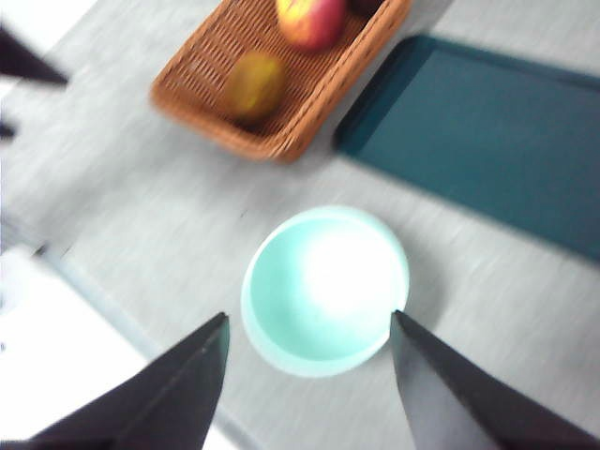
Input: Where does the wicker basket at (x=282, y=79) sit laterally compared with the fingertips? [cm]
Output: Best guess: 2.5 centimetres left.
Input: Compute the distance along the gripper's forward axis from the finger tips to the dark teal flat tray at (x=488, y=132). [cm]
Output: 26.8 centimetres.
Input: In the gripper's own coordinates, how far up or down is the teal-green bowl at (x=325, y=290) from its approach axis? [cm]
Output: The TCP, moving up or down in the gripper's own frame to center on the teal-green bowl at (x=325, y=290), needs to go 11.1 centimetres down.
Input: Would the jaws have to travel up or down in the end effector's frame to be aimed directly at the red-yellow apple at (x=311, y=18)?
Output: For pointing at the red-yellow apple at (x=311, y=18), the required vertical shift in the tool frame is up.
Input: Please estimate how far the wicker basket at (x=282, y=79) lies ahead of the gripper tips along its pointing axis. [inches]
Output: 13.9 inches more.
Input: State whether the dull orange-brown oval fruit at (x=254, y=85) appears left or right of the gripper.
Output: I'm going with left.
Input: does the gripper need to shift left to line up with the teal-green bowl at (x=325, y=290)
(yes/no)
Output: No.
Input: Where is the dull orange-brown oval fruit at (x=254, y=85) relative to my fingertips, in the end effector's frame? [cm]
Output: It's 5.2 centimetres left, 4.8 centimetres up and 33.3 centimetres forward in the gripper's frame.
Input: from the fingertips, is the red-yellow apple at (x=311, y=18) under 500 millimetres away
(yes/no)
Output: Yes.
